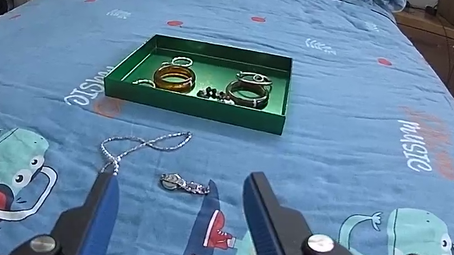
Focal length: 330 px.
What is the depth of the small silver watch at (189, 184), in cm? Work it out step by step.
True span ~ 6.2 cm
Edges: (158, 180), (209, 188)
Span in the image = sqrt((209 - 158)**2 + (188 - 180)**2) = 52 px
Distance from the camera = focal length * true span / span in the image = 330 * 6.2 / 52 = 39.3 cm
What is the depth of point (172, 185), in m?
0.393
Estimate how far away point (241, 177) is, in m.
0.407
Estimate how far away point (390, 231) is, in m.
0.315
